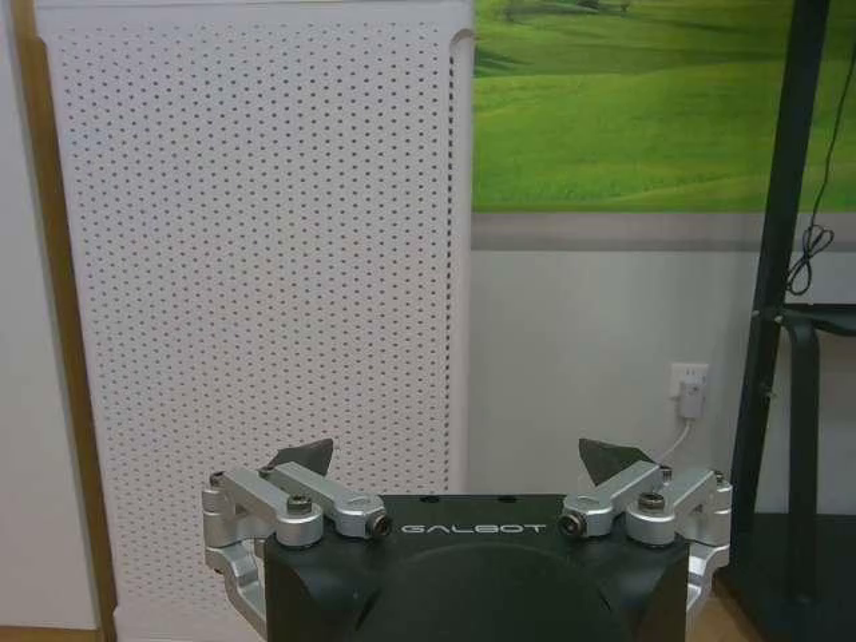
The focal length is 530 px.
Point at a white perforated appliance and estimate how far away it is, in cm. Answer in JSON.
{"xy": [265, 154], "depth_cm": 67.3}
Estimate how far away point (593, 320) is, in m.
1.205
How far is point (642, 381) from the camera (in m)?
1.226
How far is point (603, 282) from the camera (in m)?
1.185
